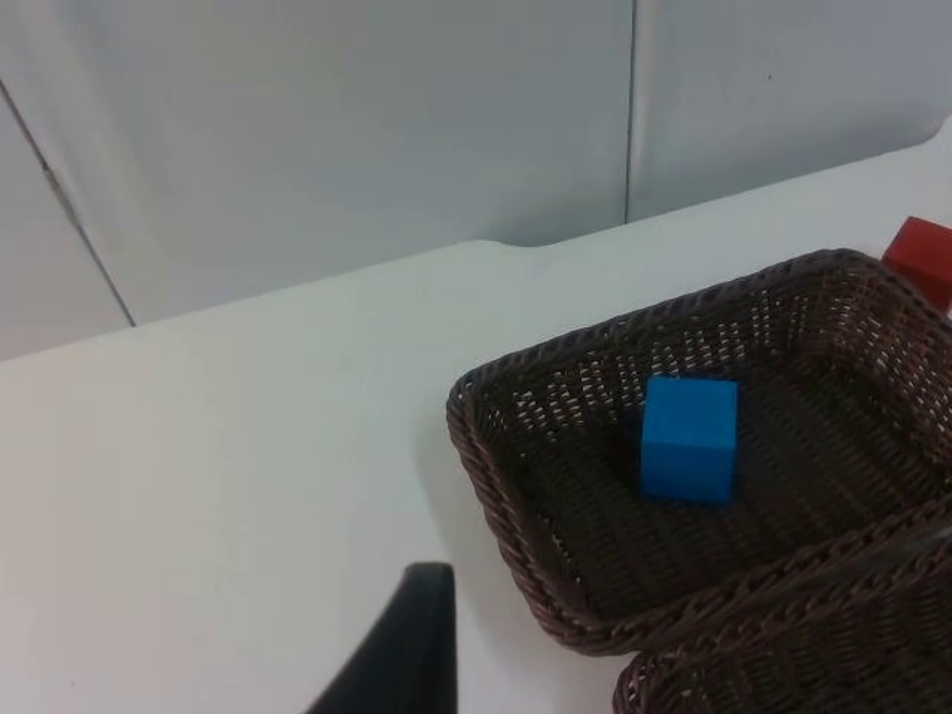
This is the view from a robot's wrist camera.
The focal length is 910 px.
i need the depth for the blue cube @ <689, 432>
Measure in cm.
49.3 cm, roughly.
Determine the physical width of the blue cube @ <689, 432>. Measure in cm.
Looks like 4.8 cm.
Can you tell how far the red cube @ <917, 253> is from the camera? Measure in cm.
Somewhere near 59.7 cm.
